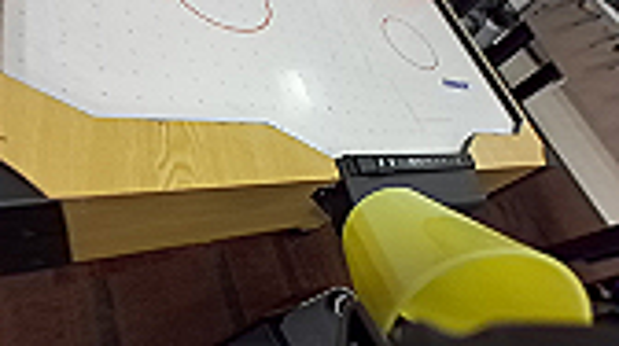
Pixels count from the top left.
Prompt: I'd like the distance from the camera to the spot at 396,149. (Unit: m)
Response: 0.409

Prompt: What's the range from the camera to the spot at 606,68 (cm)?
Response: 153.7

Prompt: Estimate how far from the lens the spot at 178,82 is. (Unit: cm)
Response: 30.4

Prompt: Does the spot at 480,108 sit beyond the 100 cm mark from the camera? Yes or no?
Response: no

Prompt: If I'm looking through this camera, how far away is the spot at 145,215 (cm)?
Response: 25.3

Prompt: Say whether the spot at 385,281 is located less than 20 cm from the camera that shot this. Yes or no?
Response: yes

